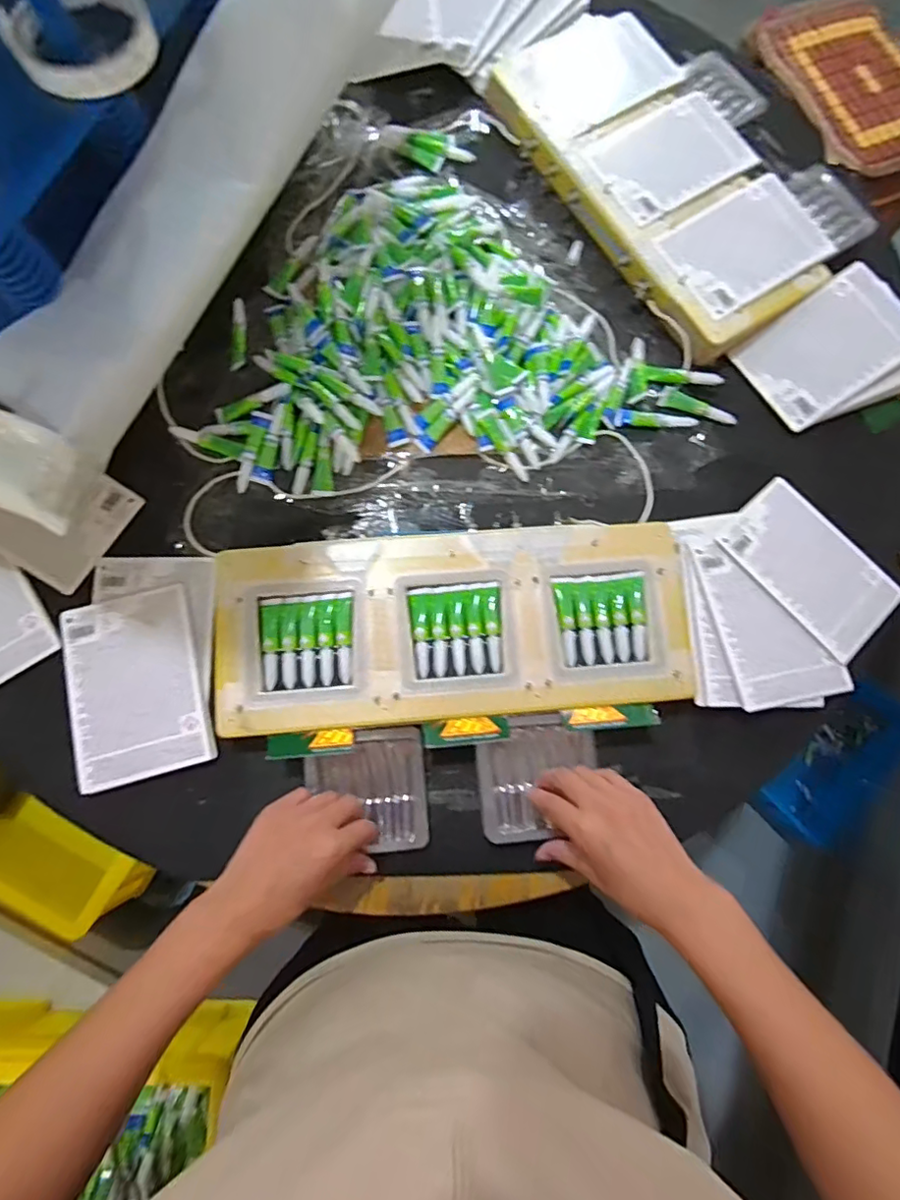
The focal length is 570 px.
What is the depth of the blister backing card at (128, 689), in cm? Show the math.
Edge pixels: (110, 599), (151, 779)
Real size ≈ 17.3 cm
Apparent size = √((151 - 110)² + (779 - 599)²) = 185 px
Depth = focal length × real size / apparent size = 570 × 17.3 / 185 = 53.3 cm
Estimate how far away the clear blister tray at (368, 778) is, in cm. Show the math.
Edge pixels: (375, 730), (375, 854)
Real size ≈ 11.1 cm
Apparent size = 854 - 730 = 124 px
Depth = focal length × real size / apparent size = 570 × 11.1 / 124 = 51.0 cm
